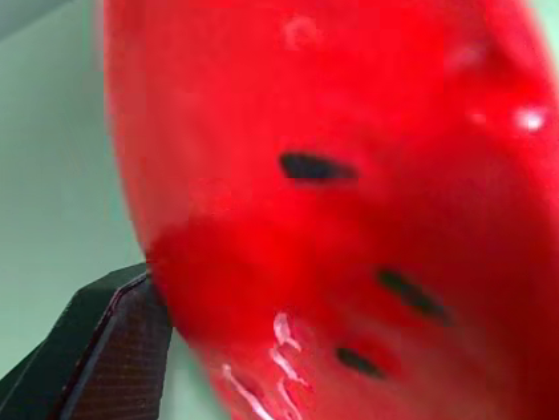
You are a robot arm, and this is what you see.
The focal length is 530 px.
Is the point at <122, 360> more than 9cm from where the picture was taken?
Nope

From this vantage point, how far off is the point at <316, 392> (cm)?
About 7.2cm

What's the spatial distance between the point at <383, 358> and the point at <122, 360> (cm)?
About 3.5cm

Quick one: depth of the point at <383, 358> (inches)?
About 2.5in

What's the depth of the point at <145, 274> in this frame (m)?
About 0.081m

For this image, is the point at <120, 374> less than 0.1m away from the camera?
Yep

